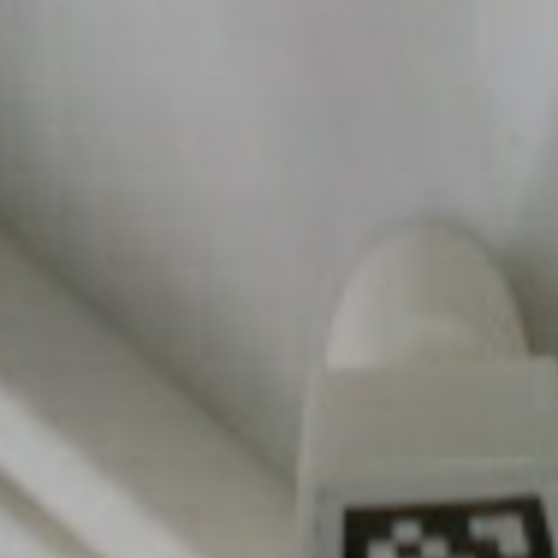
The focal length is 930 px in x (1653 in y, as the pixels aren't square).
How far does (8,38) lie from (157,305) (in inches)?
1.24

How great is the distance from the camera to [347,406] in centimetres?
10.5

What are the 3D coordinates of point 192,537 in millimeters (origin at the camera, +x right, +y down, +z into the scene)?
(-12, 21, 137)

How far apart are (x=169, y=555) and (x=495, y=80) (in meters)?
0.063

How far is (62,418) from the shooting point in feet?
0.452

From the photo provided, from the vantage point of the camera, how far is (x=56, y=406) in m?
0.139

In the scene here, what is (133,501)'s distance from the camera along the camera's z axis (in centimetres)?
13.5

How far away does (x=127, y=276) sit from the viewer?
157 millimetres

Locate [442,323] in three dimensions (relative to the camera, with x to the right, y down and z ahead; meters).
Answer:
(0.023, 0.004, 0.133)

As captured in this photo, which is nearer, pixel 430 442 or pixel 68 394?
pixel 430 442

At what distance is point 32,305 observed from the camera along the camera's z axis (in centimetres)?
15.0

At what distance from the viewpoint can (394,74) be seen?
14.6 centimetres

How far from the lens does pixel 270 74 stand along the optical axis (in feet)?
0.487

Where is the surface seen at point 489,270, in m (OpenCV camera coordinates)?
(0.033, -0.001, 0.144)

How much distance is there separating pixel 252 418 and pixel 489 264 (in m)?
0.042

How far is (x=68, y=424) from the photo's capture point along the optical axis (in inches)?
5.43

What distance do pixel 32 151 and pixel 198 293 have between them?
0.093 ft

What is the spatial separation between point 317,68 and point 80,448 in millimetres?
48

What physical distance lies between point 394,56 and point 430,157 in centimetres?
1.0

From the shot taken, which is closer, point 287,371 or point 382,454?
point 382,454

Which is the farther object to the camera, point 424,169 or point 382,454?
point 424,169
